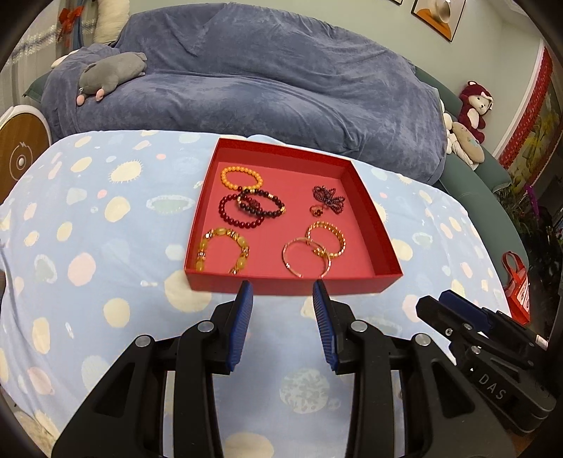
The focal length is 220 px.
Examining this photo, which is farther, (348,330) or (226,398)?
(226,398)

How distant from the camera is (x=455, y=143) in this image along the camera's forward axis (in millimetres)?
1247

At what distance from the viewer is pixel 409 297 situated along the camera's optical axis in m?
0.268

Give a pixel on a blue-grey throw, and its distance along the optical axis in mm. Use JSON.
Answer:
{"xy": [264, 81], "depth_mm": 896}

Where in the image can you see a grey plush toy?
(113, 72)

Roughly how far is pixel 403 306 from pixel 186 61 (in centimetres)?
142.6

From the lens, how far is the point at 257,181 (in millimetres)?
342

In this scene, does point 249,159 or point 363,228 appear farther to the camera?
point 249,159

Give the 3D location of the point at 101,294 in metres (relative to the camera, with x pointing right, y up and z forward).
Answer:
(-0.201, -0.073, 0.170)

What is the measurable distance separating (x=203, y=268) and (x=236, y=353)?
168mm

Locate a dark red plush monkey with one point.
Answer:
(475,106)

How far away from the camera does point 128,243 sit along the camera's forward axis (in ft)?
0.718

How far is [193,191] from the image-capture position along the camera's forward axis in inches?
11.83

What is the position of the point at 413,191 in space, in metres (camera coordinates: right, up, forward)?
(0.341, 0.097, 0.479)

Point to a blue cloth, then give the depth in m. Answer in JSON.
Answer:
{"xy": [106, 282], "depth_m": 0.180}

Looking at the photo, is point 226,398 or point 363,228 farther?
point 363,228

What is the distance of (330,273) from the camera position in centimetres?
26.5

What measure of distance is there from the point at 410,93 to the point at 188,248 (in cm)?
148.3

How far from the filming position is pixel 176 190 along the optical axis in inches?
11.55

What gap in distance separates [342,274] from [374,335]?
0.204 meters

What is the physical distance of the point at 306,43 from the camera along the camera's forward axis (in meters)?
0.892
